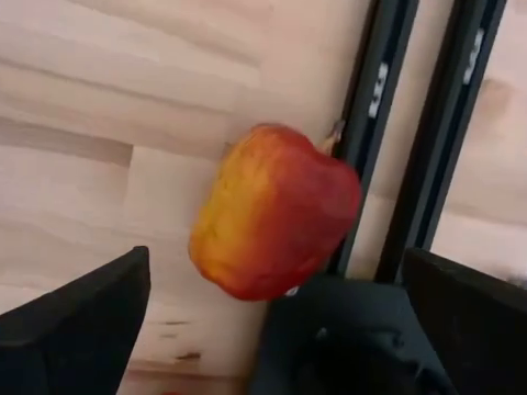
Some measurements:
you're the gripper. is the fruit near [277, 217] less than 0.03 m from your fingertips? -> No
